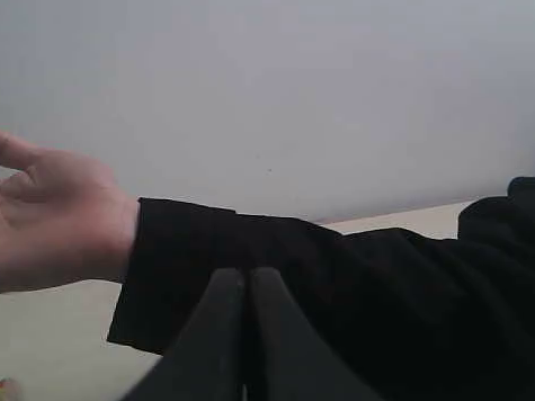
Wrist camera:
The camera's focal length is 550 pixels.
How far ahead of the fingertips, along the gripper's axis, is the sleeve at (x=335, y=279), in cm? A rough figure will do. 15
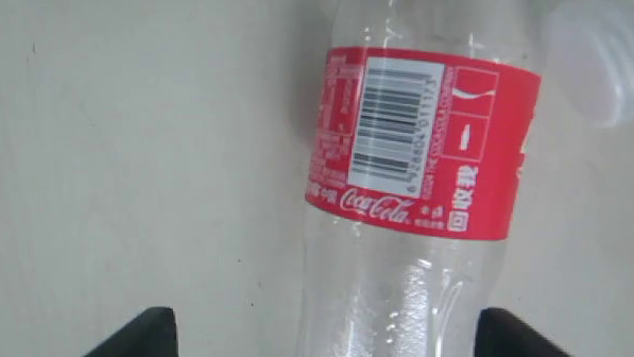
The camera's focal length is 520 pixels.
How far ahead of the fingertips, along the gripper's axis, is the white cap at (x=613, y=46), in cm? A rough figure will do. 5
